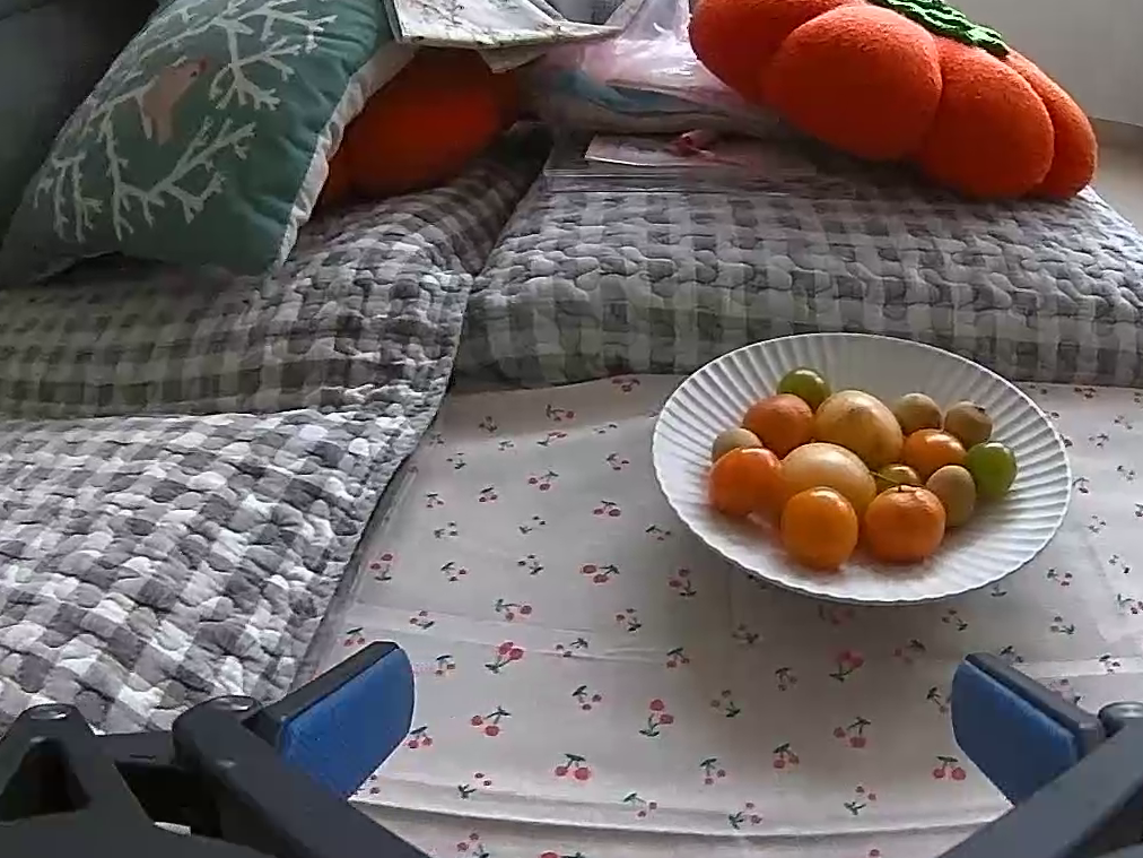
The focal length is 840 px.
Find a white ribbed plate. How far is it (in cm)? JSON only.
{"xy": [1005, 533], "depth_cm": 37.1}
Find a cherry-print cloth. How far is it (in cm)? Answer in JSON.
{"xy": [629, 711], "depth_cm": 33.9}
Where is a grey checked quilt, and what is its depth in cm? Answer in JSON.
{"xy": [604, 277], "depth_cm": 51.5}
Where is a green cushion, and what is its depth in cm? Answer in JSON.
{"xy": [197, 155], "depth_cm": 47.2}
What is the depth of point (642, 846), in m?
0.29
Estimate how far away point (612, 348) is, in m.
0.52
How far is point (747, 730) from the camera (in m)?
0.33
